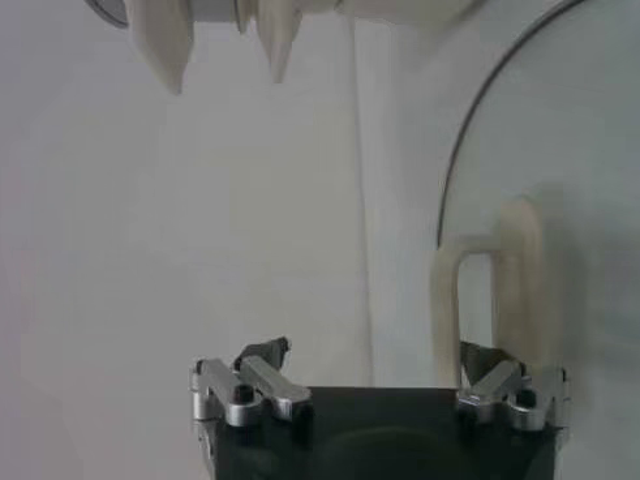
the surface at (615, 140) depth (from camera) - 0.167 m
the surface at (82, 457) depth (from camera) - 0.554 m
the surface at (35, 253) depth (from camera) - 0.542 m
the surface at (374, 179) depth (from camera) - 0.509 m
